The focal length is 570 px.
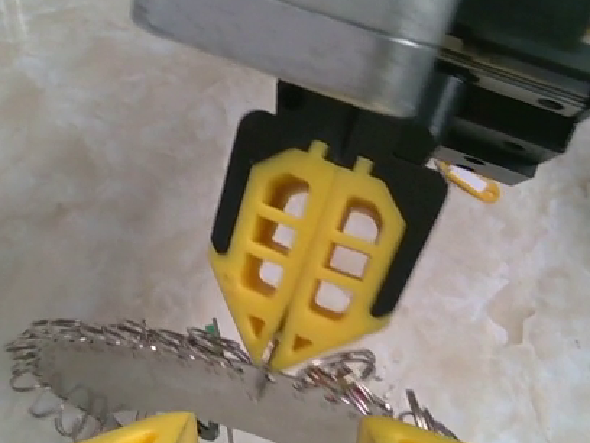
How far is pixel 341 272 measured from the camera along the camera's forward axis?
0.466 ft

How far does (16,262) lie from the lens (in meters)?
0.322

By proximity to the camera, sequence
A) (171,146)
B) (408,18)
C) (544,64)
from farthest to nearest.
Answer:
(171,146) → (544,64) → (408,18)

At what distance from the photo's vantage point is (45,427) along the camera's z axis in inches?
10.44

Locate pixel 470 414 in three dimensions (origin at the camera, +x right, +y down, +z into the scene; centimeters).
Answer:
(9.4, 10.3, 30.4)

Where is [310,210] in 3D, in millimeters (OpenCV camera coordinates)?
(4, -3, 138)

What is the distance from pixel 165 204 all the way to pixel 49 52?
0.629 ft

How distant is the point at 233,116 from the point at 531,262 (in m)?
0.237

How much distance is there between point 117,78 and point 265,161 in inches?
13.80

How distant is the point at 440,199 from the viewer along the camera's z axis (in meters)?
0.129

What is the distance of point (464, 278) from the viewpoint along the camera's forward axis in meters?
0.366

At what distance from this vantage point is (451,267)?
371mm

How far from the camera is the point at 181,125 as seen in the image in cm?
42.2

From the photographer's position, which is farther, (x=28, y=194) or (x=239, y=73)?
(x=239, y=73)

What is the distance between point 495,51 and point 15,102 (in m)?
0.384

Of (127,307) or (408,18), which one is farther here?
(127,307)

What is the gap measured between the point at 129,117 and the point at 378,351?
24.6cm

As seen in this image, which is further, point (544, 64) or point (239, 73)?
point (239, 73)

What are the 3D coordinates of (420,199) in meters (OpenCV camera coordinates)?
(0.028, -0.005, 0.130)

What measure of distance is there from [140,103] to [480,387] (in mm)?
308

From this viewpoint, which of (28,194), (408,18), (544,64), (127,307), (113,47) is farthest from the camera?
(113,47)

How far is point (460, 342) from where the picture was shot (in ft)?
1.093

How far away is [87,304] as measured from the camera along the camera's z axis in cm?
31.2
